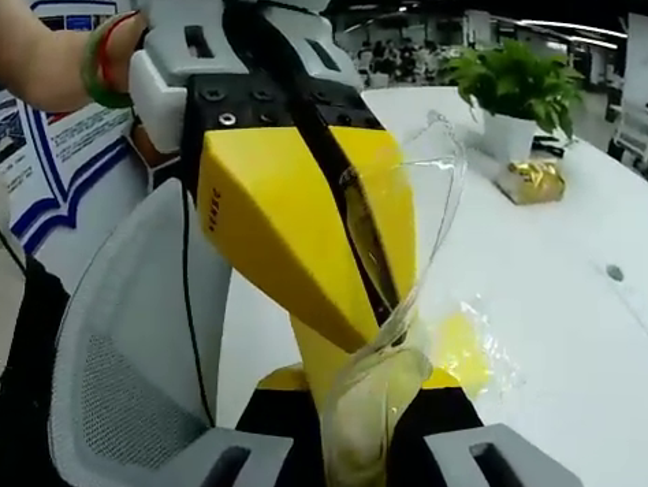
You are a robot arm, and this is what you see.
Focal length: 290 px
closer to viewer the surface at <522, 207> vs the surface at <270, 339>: surface at <270, 339>
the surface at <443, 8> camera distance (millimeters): 3757
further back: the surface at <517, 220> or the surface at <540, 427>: surface at <517, 220>
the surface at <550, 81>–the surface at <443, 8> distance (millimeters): 5501
